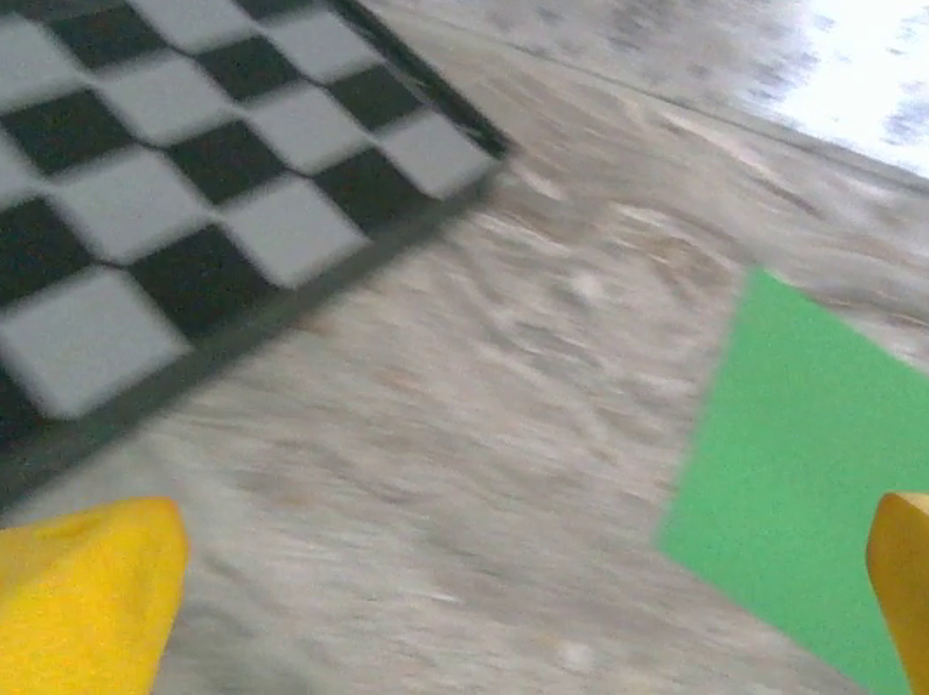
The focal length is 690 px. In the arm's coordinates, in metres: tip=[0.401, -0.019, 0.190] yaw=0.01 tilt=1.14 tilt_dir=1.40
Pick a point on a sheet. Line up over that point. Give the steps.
Sheet: pixel (837, 453)
Going straight down, the gripper lands at: (333, 690)
Gap right in the picture ≈ 0.240 m
Gap up in the picture ≈ 0.117 m
Picture right, in the arm's axes = (cos(yaw), sin(yaw)) = (cos(0.01), sin(0.01)) = (1.000, 0.010)
Picture up, in the arm's axes = (-sin(yaw), cos(yaw)) = (-0.010, 1.000)
Move = gap right × picture right + gap up × picture up = 0.240 × (1.000, 0.010) + 0.117 × (-0.010, 1.000) = (0.239, 0.119) m
New position = tip + move = (0.401, -0.019) + (0.239, 0.119) = (0.640, 0.100) m
Length of the move = √(0.239² + 0.119²) = 0.267 m
Lined up before the move (within 0.02 m)? 0.267 ≥ 0.02, so no
